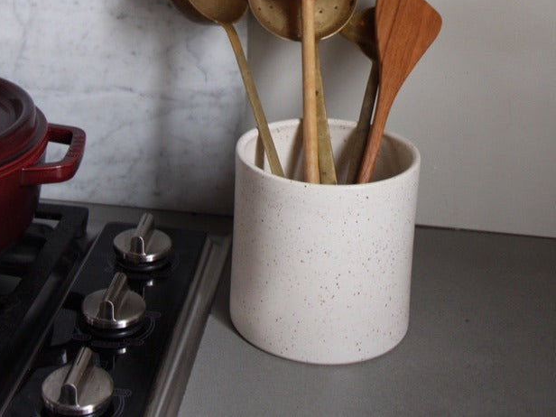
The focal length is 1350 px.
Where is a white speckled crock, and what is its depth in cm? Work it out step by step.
Location: (323, 251)
Edge pixels: (321, 363), (330, 121)
Span in the image = sqrt((330 - 321)^2 + (363 - 121)^2) = 242 px
Actual span: about 18.8 cm
Distance from the camera = focal length * actual span / span in the image = 1350 * 18.8 / 242 = 104.9 cm
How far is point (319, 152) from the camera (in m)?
1.117
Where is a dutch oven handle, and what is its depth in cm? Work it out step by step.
Location: (63, 163)
Edge pixels: (32, 185), (82, 130)
Span in the image = sqrt((82 - 32)^2 + (185 - 130)^2) = 74 px
Actual span: about 5.9 cm
Distance from the camera = focal length * actual span / span in the image = 1350 * 5.9 / 74 = 107.6 cm
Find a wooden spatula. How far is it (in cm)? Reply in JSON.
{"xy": [396, 51], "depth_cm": 112.8}
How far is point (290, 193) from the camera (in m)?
1.022
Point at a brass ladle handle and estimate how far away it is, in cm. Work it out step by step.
Location: (254, 100)
Edge pixels: (227, 23), (280, 176)
Span in the image = sqrt((280 - 227)^2 + (176 - 23)^2) = 162 px
Actual span: about 13.4 cm
Distance from the camera = focal length * actual span / span in the image = 1350 * 13.4 / 162 = 111.7 cm
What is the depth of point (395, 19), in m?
1.133
